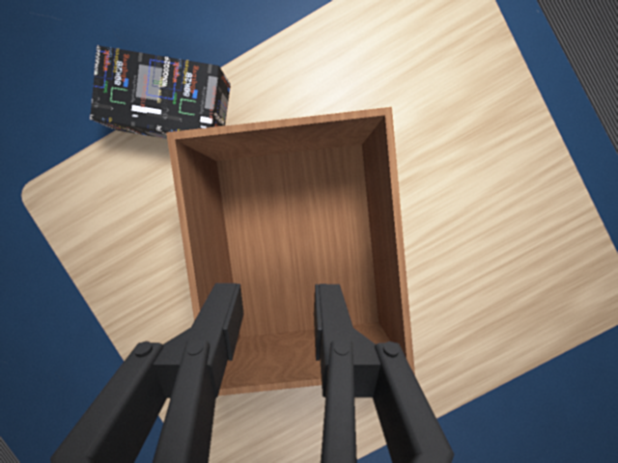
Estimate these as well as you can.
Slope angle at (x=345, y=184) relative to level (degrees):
0
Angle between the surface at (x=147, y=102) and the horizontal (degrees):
0
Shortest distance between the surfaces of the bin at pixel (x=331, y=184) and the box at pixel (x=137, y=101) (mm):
9
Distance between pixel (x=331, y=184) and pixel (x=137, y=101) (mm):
196
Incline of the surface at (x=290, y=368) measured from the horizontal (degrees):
90
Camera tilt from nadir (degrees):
4
